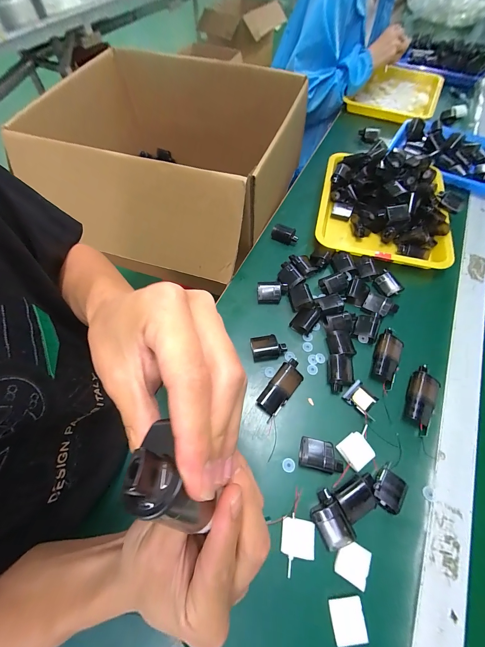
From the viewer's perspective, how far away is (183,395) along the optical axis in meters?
0.102

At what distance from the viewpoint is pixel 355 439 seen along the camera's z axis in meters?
0.347

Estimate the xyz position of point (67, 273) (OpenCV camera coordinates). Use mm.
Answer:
(-177, -51, 255)

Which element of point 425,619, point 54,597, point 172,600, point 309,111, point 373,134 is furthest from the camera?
point 309,111

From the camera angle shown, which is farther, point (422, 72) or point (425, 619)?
point (422, 72)

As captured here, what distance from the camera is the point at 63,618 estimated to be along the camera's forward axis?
0.573 feet

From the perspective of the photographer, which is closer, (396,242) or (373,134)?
(396,242)

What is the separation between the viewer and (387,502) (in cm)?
31.2

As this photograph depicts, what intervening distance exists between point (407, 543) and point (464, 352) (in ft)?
1.010

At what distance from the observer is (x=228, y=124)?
746 mm

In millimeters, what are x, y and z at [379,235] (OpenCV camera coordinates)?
(298, -190, 550)

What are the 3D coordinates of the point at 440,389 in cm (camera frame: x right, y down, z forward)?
(30.1, 10.0, 38.5)

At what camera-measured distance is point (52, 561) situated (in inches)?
8.11

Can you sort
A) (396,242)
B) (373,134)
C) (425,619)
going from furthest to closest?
(373,134) → (396,242) → (425,619)

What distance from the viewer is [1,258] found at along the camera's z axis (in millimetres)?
196

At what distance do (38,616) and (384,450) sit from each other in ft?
1.264

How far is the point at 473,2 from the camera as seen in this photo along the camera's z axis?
121.6 cm

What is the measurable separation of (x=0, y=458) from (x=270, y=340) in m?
0.332

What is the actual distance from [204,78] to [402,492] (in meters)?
0.973

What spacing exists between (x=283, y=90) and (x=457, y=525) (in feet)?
3.014

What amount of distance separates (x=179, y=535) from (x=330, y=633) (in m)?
0.281

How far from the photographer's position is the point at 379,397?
38.7 centimetres

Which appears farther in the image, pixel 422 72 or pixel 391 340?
pixel 422 72
